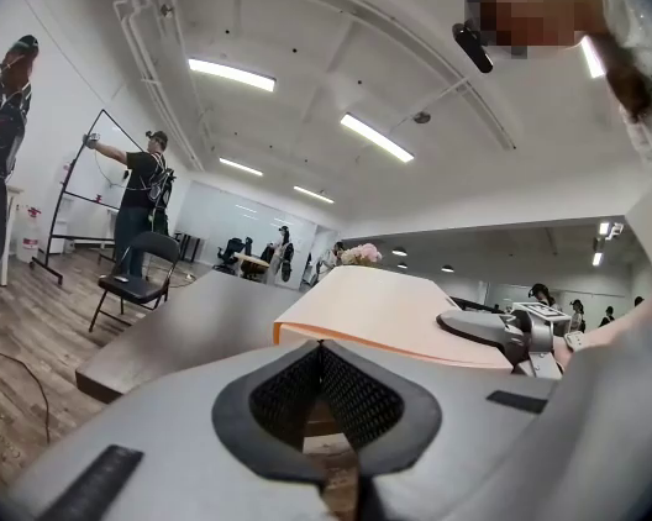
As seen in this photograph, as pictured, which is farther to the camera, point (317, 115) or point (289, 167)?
point (289, 167)

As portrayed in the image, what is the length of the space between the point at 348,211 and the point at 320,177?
163.3cm

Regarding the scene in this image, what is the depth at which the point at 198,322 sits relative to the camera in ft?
0.96

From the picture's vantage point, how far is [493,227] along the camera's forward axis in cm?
234.4

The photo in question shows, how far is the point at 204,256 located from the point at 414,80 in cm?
624.9

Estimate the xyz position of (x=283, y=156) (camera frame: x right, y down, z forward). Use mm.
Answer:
(-1255, -3075, 4911)

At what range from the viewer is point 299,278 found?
235.90 inches

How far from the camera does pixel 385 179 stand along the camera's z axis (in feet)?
15.33

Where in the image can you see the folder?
(385, 306)

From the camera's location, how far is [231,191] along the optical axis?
202.10 inches

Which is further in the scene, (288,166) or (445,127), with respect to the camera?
(288,166)

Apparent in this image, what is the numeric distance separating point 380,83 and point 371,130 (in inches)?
34.84

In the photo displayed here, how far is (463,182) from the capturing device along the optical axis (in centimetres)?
282.0

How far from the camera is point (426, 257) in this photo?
283.33 inches

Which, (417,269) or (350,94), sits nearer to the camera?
(350,94)

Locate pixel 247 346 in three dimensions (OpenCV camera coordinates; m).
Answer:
(-0.131, 0.148, 0.290)

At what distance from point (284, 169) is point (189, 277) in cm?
414.2

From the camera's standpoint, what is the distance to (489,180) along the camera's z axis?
2352mm
